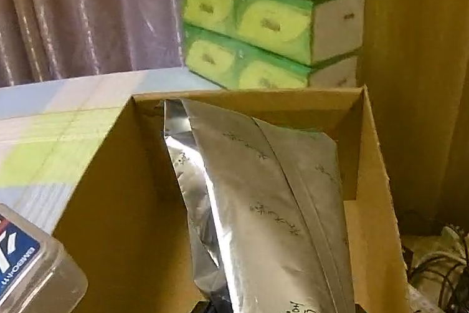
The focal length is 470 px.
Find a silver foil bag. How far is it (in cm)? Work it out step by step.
Location: (260, 189)
Endpoints: (194, 278), (348, 259)
Size in the image = sqrt((348 - 194)^2 + (278 - 259)^2) = 155 px
Real size: about 4.1 cm
Distance = focal length * real size / size in the image = 470 * 4.1 / 155 = 12.4 cm
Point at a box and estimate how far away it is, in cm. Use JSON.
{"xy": [229, 62], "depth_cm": 61.2}
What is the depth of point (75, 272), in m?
0.16
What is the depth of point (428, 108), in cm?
78.6
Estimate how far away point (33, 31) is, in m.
1.40
